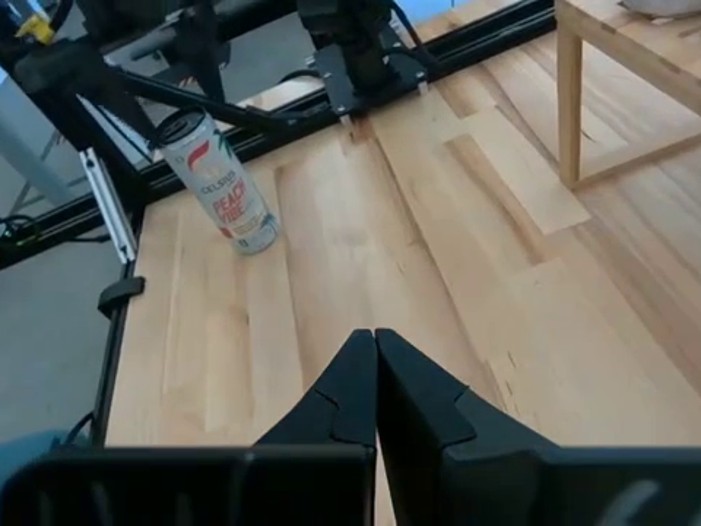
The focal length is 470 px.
distance camera point (247, 227)
Measure in inches. Roughly is fine.
19
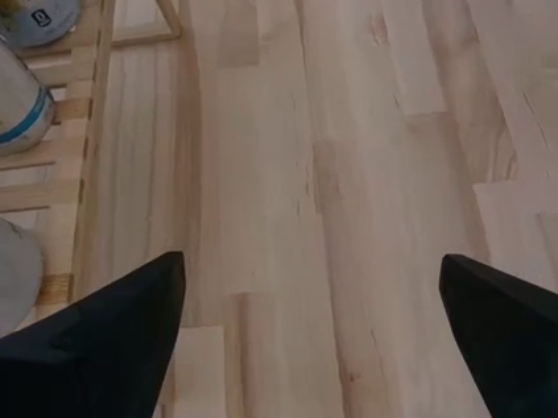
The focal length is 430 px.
distance camera point (463, 235)
Measure in inches. Roughly is fine.
15
